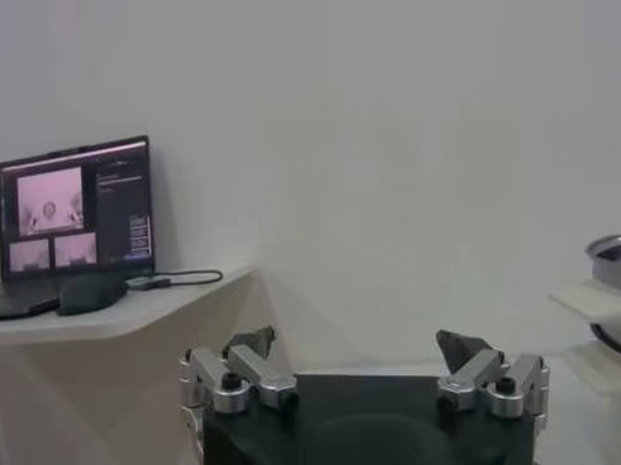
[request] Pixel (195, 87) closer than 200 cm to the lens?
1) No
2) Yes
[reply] 2)
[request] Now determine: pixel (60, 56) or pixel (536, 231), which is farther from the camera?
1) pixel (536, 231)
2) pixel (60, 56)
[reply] 2)
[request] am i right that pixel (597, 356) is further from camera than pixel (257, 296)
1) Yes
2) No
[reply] 2)
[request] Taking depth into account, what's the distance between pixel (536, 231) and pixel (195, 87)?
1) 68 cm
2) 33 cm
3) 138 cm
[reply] 1)
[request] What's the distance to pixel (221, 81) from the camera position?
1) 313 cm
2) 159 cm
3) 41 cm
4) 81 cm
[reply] 4)
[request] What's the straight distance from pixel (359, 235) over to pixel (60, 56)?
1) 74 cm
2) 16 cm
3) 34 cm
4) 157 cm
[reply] 1)
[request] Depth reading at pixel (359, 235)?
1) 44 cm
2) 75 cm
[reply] 2)
